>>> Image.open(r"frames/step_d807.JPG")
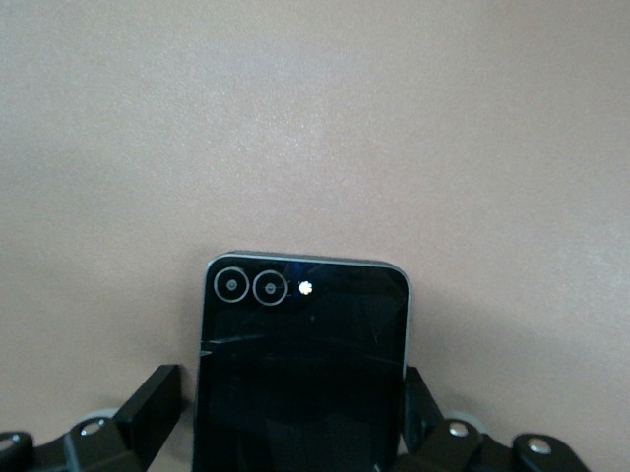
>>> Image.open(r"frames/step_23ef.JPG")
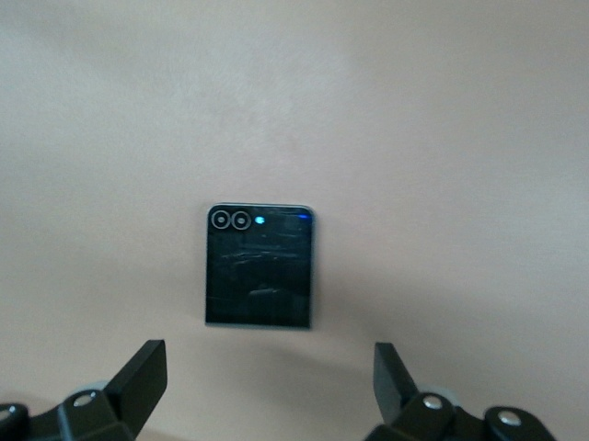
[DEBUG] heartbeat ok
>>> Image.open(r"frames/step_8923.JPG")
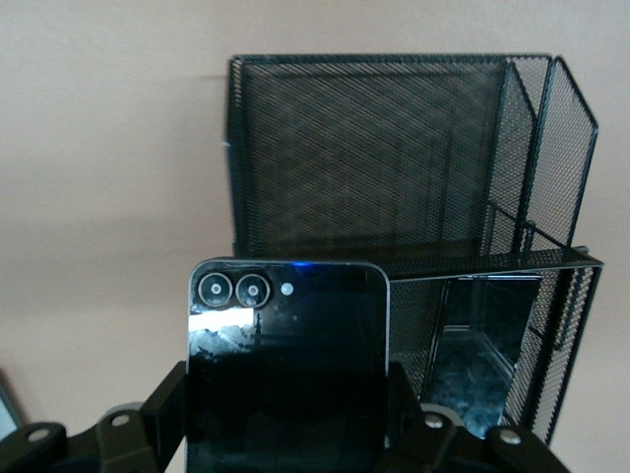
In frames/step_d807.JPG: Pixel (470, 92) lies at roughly 14.7 centimeters from the camera.
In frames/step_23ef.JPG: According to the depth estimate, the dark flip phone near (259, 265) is 24.6 centimeters from the camera.
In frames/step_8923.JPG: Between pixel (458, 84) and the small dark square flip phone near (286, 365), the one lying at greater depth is pixel (458, 84).
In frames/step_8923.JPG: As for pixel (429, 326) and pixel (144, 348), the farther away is pixel (144, 348).
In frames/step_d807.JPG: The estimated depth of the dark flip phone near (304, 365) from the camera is 13.7 centimeters.
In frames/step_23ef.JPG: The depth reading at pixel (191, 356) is 25.7 centimeters.
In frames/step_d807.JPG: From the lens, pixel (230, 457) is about 13.7 centimeters away.
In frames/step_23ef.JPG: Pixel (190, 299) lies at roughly 25.4 centimeters from the camera.
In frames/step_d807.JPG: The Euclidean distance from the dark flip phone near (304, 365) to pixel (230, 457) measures 4.3 centimeters.
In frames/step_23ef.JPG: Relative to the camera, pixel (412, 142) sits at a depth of 24.1 centimeters.
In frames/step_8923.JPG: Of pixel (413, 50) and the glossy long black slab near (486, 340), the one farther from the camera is pixel (413, 50).
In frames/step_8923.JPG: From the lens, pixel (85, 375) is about 41.5 centimeters away.
